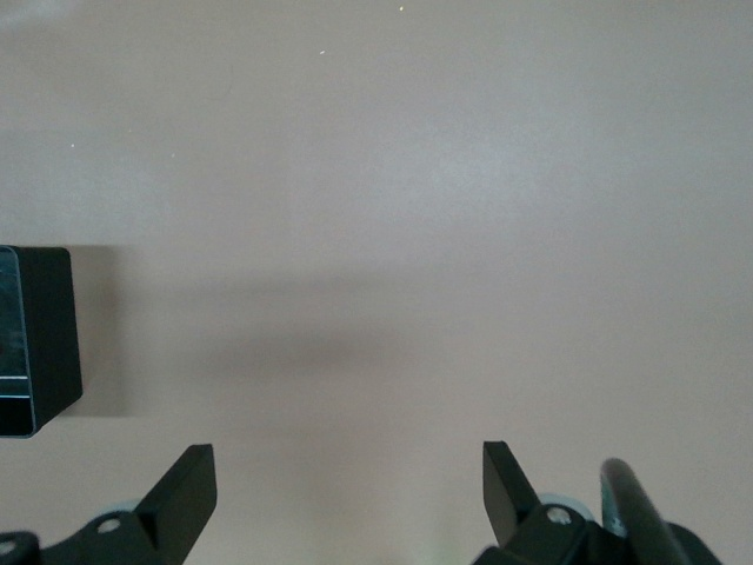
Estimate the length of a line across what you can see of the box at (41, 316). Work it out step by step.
Real span ≈ 22.9 cm
Opposite edges: (41, 247), (41, 429)
Span in the image = 429 - 247 = 182 px
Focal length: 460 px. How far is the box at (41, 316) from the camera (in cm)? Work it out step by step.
Depth = focal length × real span / span in the image = 460 × 22.9 / 182 = 57.9 cm
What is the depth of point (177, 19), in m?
0.585
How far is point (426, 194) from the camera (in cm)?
60.7
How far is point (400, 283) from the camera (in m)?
0.626
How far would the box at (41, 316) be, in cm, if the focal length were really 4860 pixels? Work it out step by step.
Depth = focal length × real span / span in the image = 4860 × 22.9 / 182 = 611.5 cm
